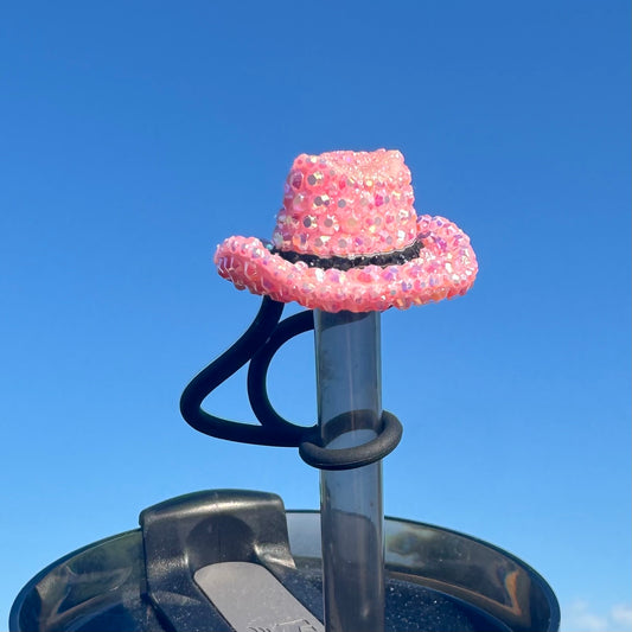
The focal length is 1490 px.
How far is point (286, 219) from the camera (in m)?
0.229
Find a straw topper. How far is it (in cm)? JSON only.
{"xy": [332, 275], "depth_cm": 21.9}
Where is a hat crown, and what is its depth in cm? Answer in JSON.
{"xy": [346, 204], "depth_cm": 22.5}
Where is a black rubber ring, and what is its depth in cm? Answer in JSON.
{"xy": [356, 452], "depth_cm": 22.9}
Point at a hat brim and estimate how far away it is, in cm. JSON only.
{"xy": [357, 283], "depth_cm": 22.0}
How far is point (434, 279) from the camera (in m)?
0.222
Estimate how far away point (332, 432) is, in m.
0.237
